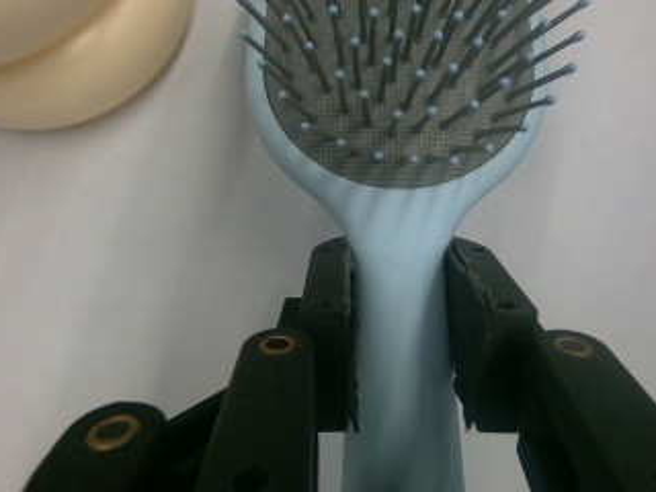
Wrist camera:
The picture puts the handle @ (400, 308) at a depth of 86 mm.
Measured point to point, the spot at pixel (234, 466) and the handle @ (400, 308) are 45 mm apart.
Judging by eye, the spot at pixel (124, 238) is 156 mm from the camera.
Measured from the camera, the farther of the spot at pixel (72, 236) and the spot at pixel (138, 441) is the spot at pixel (72, 236).
